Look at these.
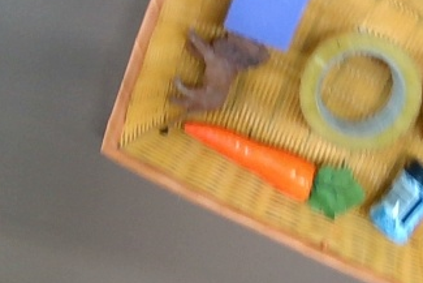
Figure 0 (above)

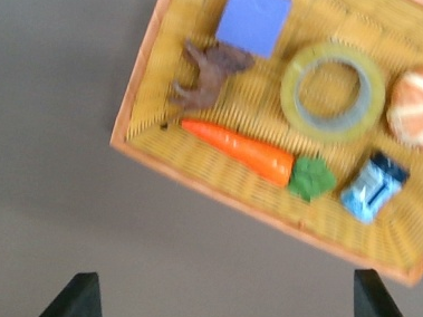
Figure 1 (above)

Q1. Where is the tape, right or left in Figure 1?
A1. right

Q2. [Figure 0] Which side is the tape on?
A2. right

